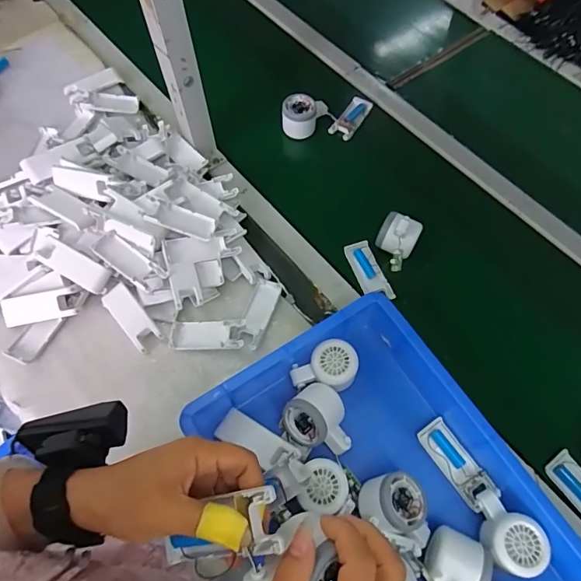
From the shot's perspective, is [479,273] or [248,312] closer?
[248,312]

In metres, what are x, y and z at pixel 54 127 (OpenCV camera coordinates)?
(-0.404, -0.280, 0.759)

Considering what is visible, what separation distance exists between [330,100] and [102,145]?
0.430m

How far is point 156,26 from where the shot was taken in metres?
0.552

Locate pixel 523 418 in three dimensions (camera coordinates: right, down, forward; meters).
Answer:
(0.417, 0.230, 0.759)

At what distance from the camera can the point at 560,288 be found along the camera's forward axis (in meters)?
0.753

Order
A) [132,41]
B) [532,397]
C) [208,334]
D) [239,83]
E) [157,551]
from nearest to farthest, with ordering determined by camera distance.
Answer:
[157,551]
[208,334]
[532,397]
[239,83]
[132,41]

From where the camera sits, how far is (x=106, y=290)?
1.996 ft

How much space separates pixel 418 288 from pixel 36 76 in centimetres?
82.1

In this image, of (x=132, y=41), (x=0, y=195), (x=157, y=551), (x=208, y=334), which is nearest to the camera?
(x=157, y=551)

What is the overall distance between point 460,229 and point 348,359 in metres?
0.423

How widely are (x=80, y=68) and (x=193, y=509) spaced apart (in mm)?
841

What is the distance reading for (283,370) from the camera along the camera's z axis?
1.788 ft

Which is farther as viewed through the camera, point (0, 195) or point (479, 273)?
point (479, 273)

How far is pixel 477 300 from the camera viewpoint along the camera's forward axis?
0.822m

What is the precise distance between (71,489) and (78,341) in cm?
34.7

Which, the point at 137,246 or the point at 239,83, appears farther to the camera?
the point at 239,83

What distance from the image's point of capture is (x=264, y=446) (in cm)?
49.4

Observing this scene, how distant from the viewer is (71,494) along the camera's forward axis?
0.288 m

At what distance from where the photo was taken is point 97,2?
1189 millimetres

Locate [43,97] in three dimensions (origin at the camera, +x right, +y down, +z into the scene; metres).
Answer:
(-0.442, -0.347, 0.797)

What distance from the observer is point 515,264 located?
0.782 meters

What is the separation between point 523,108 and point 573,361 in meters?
0.459
